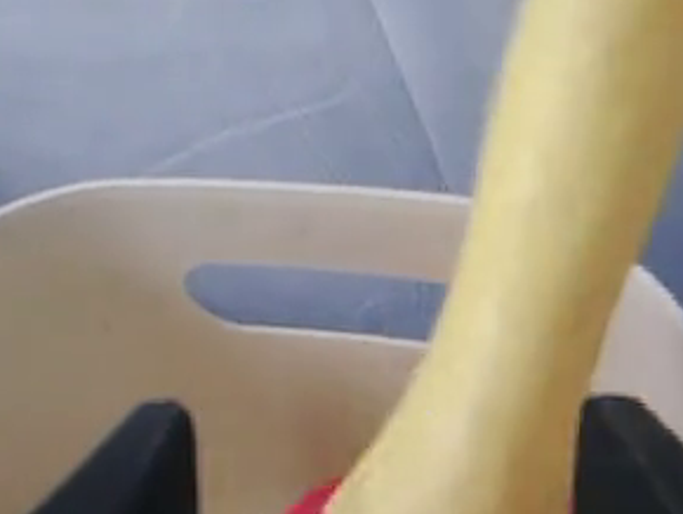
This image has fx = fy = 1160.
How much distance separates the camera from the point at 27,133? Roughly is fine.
Roughly 56 centimetres from the viewpoint.
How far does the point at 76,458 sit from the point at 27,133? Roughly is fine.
Somewhere around 31 centimetres.
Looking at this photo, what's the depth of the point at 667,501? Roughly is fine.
9 centimetres, roughly.
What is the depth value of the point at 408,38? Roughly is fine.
43 centimetres from the camera.
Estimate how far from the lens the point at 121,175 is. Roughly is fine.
Somewhere near 57 centimetres.
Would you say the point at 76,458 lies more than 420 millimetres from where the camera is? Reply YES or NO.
NO
